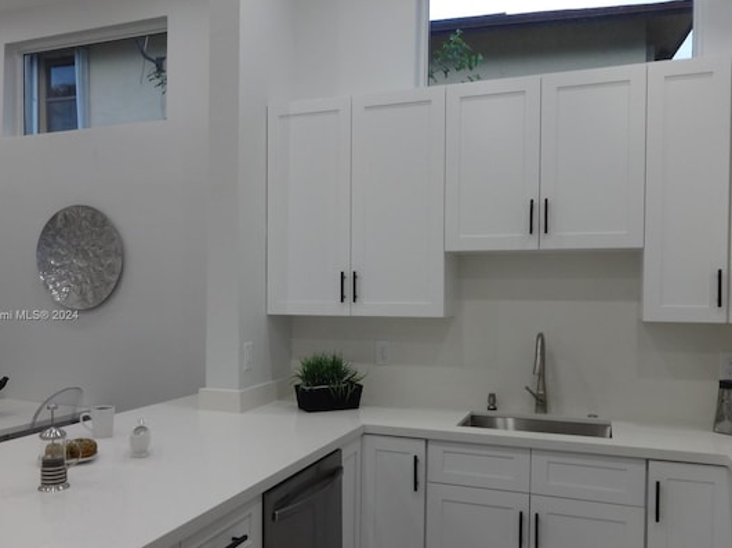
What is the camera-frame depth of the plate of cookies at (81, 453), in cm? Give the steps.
Edges: (65, 450), (98, 450)
True size across the view ~ 9.7 cm
Size in pixels = 98 - 65 = 33 px
Focal length ~ 620 px
Depth = focal length * true size / size in pixels = 620 * 9.7 / 33 = 182.2 cm
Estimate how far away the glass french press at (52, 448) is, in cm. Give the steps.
Edges: (54, 404), (54, 491)
True size across the view ~ 22.7 cm
Size in pixels = 491 - 404 = 87 px
Depth = focal length * true size / size in pixels = 620 * 22.7 / 87 = 161.8 cm
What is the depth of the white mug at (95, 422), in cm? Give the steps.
Edges: (80, 421), (114, 421)
True size across the view ~ 12.0 cm
Size in pixels = 114 - 80 = 34 px
Depth = focal length * true size / size in pixels = 620 * 12.0 / 34 = 218.8 cm
